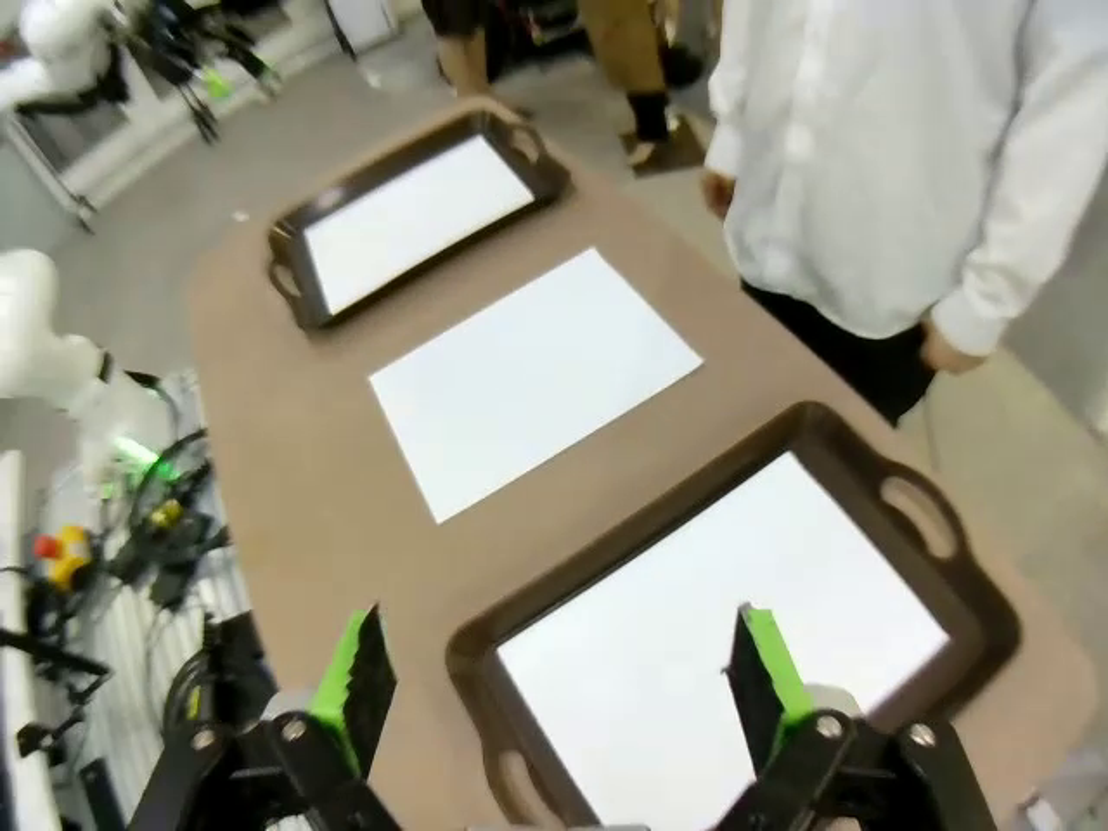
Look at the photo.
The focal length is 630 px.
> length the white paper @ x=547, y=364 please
0.291 metres
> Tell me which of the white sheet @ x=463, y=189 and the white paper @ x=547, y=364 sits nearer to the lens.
The white paper
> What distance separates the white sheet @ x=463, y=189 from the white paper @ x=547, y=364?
0.340 metres
